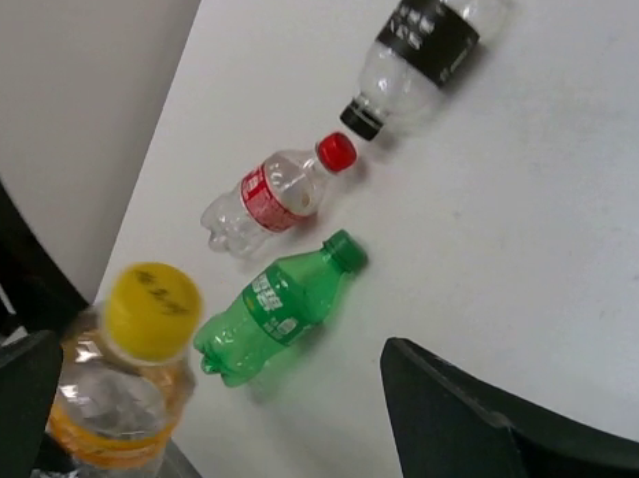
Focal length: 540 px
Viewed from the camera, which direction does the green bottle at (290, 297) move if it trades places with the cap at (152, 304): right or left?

left

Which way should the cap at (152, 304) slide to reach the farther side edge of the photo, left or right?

right

